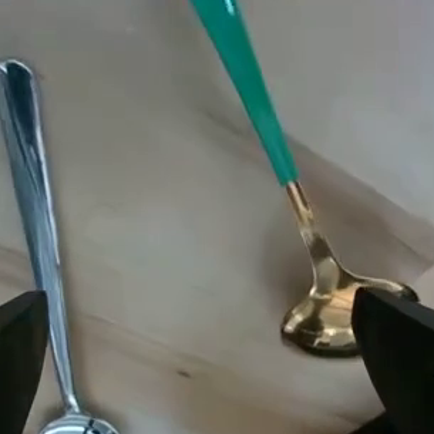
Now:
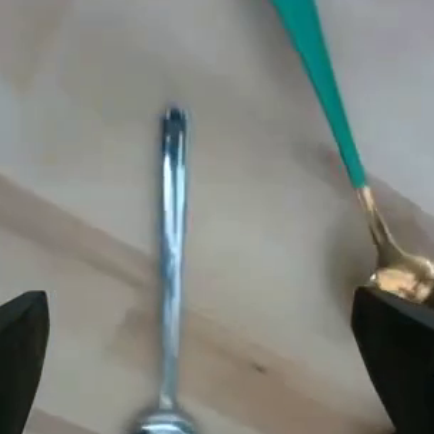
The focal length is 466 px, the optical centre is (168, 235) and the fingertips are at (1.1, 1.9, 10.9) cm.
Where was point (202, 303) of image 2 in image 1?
[103, 307]
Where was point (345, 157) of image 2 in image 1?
[268, 148]
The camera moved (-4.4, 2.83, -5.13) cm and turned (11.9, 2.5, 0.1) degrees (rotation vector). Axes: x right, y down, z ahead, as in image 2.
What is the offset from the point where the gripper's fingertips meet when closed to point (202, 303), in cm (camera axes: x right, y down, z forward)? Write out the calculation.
Same point in image 1: (103, 307)
Lens distortion: small
Without the rotation = (103, 307) rotated by (-11.9, -2.5, -0.1) degrees = (78, 412)
Shift in x = 78 - 202 = -124 px
Pixels from centre = 78 - 168 = -90 px
Depth = (focal length * move right - pixels from centre * move ahead) / shift = (466 * (-4.4) - (-90) * (-5.13)) / (-124) = (-2050.4 - 461.7) / (-124) = -2512.1 / (-124) = 20.3 cm
Right of the camera = (x - centre x) * depth / focal length = (202 - 168) * 20.3 / 466 = 1.5 cm
Down from the camera = (y - centre y) * depth / focal length = (303 - 235) * 20.3 / 466 = 3.0 cm
Offset = (right, down, depth) - fingertips = (1.5, 3.0, 20.3) - (1.1, 1.9, 10.9) = (0.4, 1.1, 9.4) cm
Would the fingertips close on that exact spot? no
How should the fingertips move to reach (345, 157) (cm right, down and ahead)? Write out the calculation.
Same point in image 1: (268, 148)
Lens distortion: small
Without the rotation = (268, 148) rotated by (-11.9, -2.5, -0.1) degrees = (245, 246)
Shift in x = 245 - 345 = -100 px
Pixels from centre = 245 - 168 = 77 px
Depth = (focal length * move right - pixels from centre * move ahead) / shift = (466 * (-4.4) - 77 * (-5.13)) / (-100) = (-2050.4 - (-395.01)) / (-100) = -1655.39 / (-100) = 16.6 cm
Right of the camera = (x - centre x) * depth / focal length = (345 - 168) * 16.6 / 466 = 6.3 cm
Down from the camera = (y - centre y) * depth / focal length = (157 - 235) * 16.6 / 466 = -2.8 cm
Offset = (right, down, depth) - fingertips = (6.3, -2.8, 16.6) - (1.1, 1.9, 10.9) = (5.2, -4.7, 5.7) cm
Would the fingertips close on that exact spot? no
